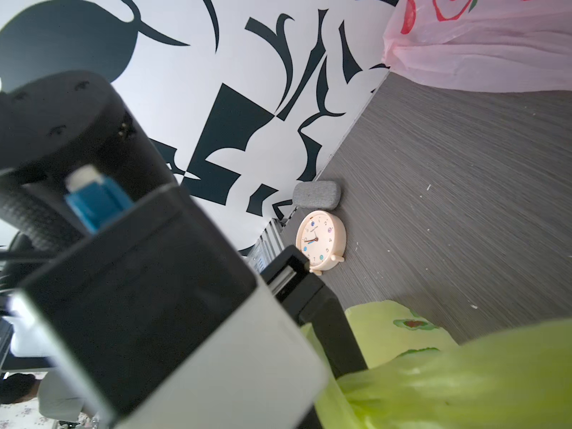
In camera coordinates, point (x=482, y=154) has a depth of 0.344 m.
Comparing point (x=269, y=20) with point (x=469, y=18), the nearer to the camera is point (x=469, y=18).
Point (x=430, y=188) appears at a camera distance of 0.392 m.
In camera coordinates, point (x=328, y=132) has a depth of 0.637 m.
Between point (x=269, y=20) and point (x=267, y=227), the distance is 0.488 m.
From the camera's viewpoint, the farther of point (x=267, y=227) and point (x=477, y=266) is point (x=267, y=227).
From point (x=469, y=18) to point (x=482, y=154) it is 0.200 m.
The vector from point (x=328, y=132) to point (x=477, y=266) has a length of 0.439 m.
